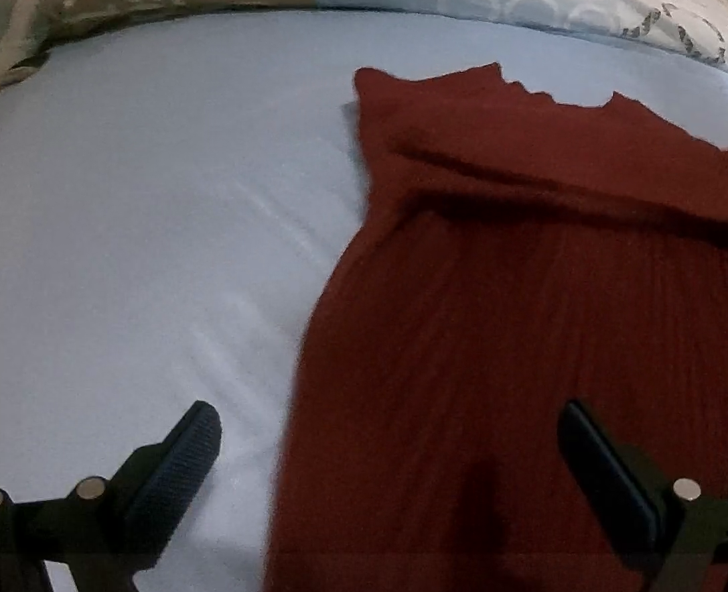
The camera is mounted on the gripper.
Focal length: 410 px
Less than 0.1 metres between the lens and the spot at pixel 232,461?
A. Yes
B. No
B.

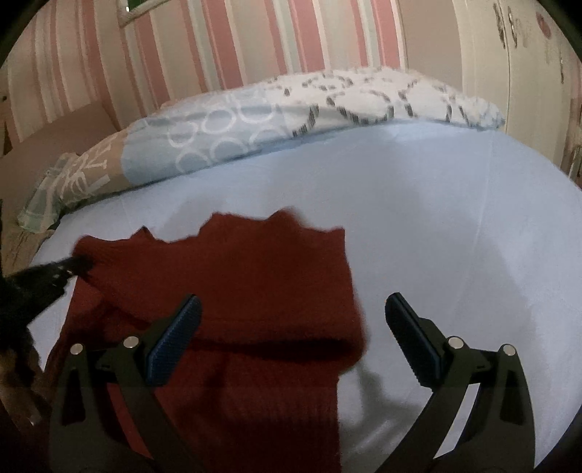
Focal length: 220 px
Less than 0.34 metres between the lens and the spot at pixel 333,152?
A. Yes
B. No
B.

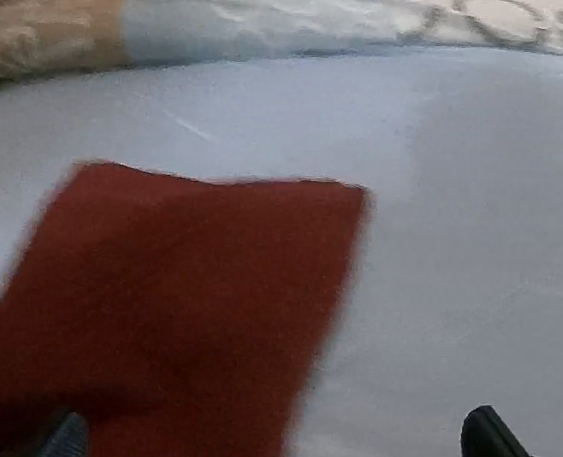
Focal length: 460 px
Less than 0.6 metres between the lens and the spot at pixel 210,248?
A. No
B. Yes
B.

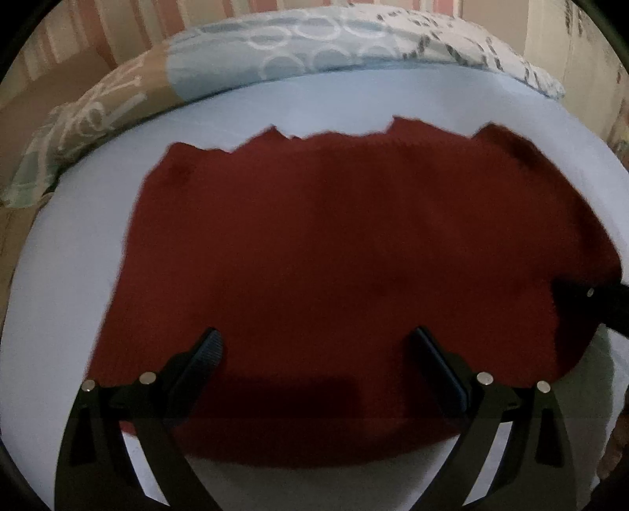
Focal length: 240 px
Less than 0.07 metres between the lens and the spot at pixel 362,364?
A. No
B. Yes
A.

